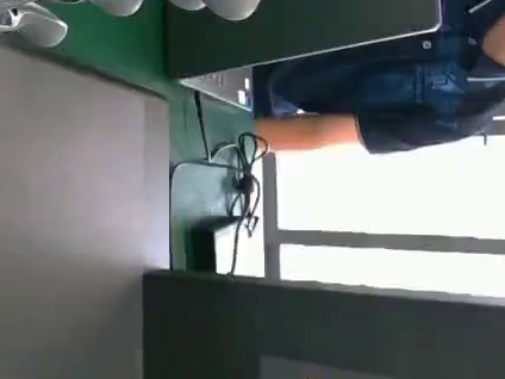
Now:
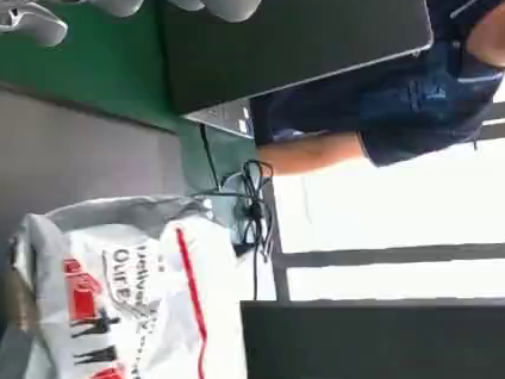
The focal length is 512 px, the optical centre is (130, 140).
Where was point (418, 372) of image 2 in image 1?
[380, 361]
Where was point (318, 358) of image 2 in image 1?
[282, 337]
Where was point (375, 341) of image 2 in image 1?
[341, 327]
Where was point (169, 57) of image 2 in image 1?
[169, 20]
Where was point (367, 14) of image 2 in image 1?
out of view
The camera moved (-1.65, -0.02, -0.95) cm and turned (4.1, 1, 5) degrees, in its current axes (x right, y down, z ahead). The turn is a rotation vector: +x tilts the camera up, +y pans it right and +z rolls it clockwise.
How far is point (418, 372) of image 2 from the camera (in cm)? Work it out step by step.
Same point in image 1: (380, 361)
Lens distortion: small
With the camera's turn undone = (380, 361) rotated by (-4.1, -1, -5) degrees = (397, 381)
Shift in x = 397 − 418 = -21 px
Pixels from centre = 397 − 130 = 267 px
Depth = (focal length × move right − pixels from centre × move ahead) / shift = (512 × (-1.65) − 267 × (-0.95)) / (-21) = (-844.8 − (-253.65)) / (-21) = -591.15 / (-21) = 28.1 cm
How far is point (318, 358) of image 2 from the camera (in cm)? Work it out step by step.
Same point in image 1: (282, 337)
Lens distortion: small
With the camera's turn undone = (282, 337) rotated by (-4.1, -1, -5) degrees = (295, 365)
Shift in x = 295 − 318 = -23 px
Pixels from centre = 295 − 130 = 165 px
Depth = (focal length × move right − pixels from centre × move ahead) / shift = (512 × (-1.65) − 165 × (-0.95)) / (-23) = (-844.8 − (-156.75)) / (-23) = -688.05 / (-23) = 29.9 cm
